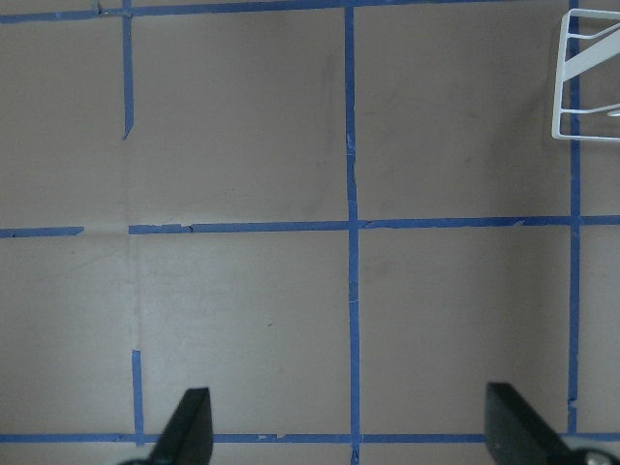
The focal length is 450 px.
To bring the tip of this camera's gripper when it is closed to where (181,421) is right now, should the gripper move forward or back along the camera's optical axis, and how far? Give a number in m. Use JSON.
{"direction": "back", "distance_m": 0.038}

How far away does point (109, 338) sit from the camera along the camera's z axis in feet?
1.68

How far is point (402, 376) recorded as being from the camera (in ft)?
1.64

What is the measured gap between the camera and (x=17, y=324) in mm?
515

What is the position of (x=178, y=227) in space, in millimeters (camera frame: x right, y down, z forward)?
(-148, -6, 502)

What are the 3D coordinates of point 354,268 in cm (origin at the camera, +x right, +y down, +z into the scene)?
(4.6, 4.0, 49.5)

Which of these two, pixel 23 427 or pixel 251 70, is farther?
pixel 23 427

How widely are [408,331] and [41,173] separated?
0.45m

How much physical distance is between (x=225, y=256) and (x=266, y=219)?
0.204ft

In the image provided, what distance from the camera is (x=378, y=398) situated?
0.50 metres

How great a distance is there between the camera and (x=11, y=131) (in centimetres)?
50.4

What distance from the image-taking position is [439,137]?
1.588ft

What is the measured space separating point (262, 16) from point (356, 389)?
0.42 m

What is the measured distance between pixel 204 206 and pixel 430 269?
10.14 inches

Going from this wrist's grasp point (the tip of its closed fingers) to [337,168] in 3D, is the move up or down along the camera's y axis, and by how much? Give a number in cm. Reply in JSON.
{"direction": "up", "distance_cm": 12.8}

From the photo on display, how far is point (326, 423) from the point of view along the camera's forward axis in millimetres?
506

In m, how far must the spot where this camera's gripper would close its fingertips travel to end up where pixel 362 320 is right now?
0.34

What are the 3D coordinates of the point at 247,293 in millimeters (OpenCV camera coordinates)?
(-72, 67, 502)

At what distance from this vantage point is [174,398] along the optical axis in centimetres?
51.2

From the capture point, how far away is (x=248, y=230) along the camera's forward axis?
19.62 inches

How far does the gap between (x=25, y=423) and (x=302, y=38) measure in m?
0.54

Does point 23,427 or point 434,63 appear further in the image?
point 23,427

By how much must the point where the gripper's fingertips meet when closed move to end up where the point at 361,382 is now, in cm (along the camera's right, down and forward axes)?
(4.4, 10.9, 34.1)

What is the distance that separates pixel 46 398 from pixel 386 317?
40.2 centimetres
